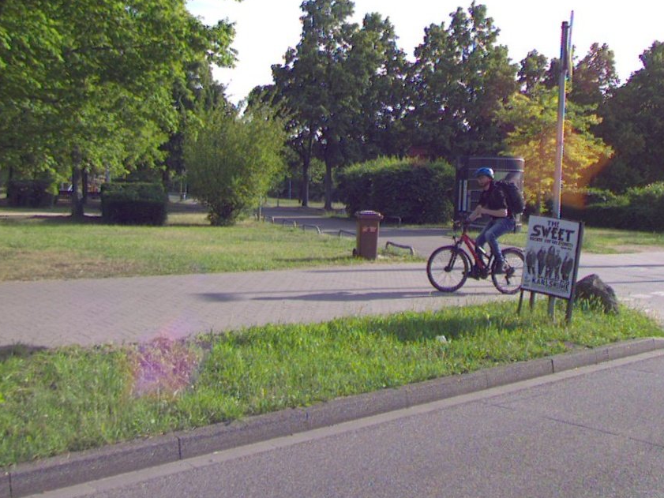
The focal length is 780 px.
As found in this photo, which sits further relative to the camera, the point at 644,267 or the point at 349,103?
the point at 349,103

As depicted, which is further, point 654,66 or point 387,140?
point 654,66

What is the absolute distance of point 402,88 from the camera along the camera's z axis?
49.3 meters

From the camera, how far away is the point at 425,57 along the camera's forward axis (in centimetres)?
5623

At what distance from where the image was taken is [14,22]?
9.77 metres

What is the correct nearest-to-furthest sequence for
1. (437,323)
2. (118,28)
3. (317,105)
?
(437,323) → (118,28) → (317,105)

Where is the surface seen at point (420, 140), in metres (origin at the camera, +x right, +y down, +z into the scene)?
(5.87, -6.92, 52.12)

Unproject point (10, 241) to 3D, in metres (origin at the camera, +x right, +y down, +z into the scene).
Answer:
(-6.88, -0.15, 16.51)

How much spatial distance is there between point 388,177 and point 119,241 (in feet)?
54.1

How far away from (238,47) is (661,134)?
195 ft

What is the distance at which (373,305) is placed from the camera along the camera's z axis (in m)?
9.54

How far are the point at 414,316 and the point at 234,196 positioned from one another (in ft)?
65.9

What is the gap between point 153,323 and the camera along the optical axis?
25.3ft

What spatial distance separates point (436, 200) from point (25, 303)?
25.4 meters

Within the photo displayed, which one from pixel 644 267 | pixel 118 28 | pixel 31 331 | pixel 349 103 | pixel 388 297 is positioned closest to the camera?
pixel 31 331

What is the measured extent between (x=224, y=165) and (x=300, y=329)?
68.1ft

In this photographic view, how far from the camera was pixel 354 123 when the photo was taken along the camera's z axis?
156ft

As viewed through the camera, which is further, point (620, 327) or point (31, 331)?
point (620, 327)

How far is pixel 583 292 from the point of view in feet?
33.7

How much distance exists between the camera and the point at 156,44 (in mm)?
11372

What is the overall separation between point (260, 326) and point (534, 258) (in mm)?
3544

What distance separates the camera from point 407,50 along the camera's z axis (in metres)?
54.5

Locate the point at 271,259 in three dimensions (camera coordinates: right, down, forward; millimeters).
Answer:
(-1070, 173, 13661)
